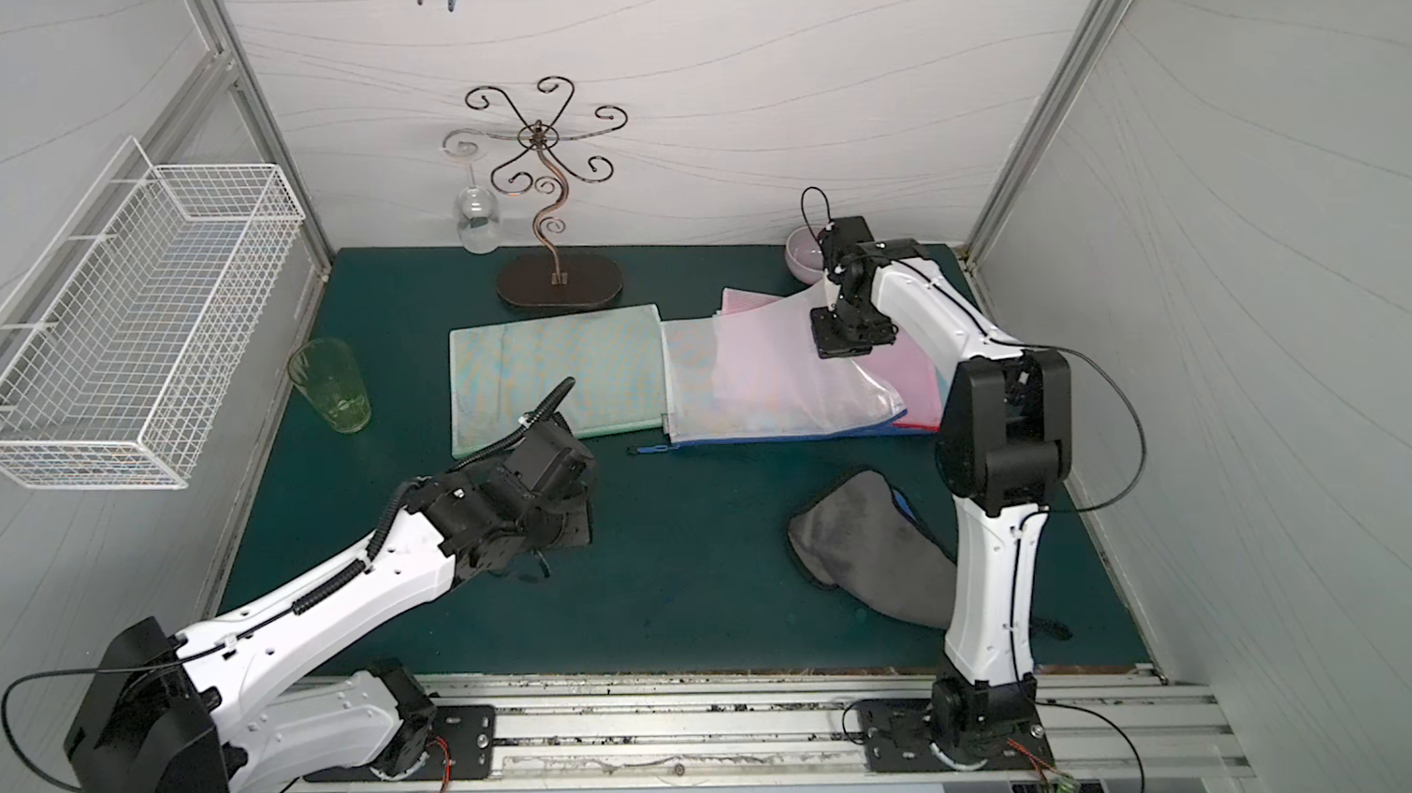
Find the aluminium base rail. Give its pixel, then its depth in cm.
(609, 731), 76.5 cm
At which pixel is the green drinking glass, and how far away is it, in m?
(326, 371), 0.963 m
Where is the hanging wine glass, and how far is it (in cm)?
(477, 209), 98.0 cm
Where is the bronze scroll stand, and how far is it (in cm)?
(551, 280), 117.7 cm
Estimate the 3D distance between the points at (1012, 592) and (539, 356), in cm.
70.9
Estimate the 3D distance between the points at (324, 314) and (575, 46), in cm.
61.2
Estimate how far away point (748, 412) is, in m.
1.011
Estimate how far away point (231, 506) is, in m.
0.983
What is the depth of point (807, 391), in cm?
102.7
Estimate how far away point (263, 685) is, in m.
0.429
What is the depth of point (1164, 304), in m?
0.840
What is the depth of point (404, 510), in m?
0.548
